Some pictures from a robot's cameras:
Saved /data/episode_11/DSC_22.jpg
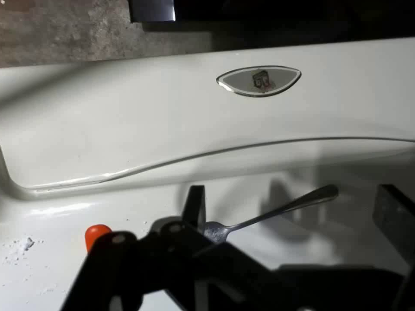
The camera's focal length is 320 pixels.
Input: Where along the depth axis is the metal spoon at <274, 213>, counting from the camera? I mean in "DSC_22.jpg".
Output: It's roughly 0.332 m from the lens.
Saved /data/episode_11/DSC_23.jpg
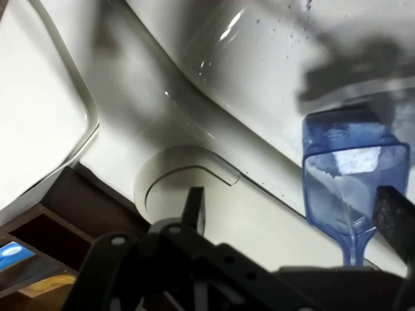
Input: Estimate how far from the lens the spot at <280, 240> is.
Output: Estimated at 0.348 m.
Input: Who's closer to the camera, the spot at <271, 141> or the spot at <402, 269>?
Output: Going with the spot at <271, 141>.
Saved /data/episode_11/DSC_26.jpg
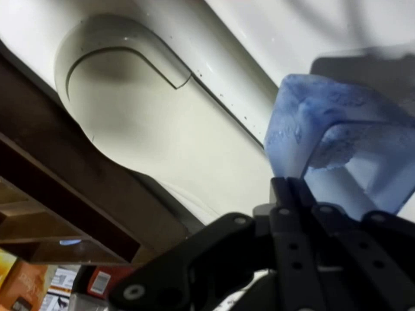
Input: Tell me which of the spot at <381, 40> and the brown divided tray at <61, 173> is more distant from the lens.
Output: The brown divided tray at <61, 173> is the more distant one.
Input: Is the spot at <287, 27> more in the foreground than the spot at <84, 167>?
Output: Yes.
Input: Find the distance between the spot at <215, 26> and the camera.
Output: It's about 0.196 m away.
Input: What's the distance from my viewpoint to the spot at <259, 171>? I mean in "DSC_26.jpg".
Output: Close to 0.284 m.
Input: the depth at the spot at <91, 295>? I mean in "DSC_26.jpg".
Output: It's 0.540 m away.
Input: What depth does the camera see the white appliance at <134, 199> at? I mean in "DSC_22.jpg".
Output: 0.320 m or so.
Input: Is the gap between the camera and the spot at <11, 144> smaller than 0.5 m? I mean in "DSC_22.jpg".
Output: Yes.
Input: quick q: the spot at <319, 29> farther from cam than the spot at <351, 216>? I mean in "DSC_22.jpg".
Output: Yes.
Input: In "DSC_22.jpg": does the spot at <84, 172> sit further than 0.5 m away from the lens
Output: No.
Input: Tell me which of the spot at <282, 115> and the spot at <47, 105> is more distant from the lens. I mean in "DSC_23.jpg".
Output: The spot at <47, 105> is farther.
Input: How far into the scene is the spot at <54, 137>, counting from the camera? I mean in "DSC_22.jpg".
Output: 0.332 m, roughly.
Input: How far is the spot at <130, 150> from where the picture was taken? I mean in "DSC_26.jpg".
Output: 0.291 m, roughly.
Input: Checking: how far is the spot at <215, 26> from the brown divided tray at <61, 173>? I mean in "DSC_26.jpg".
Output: ~0.187 m
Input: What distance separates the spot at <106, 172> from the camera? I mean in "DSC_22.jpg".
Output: About 0.325 m.
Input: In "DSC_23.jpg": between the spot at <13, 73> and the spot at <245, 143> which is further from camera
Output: Farther: the spot at <13, 73>
